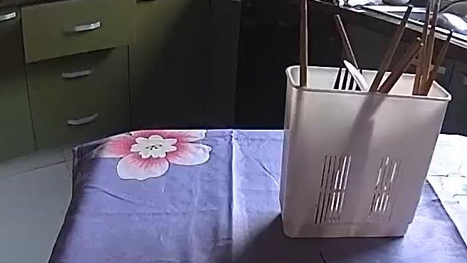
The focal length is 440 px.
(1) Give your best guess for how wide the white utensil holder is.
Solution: Roughly 14 centimeters
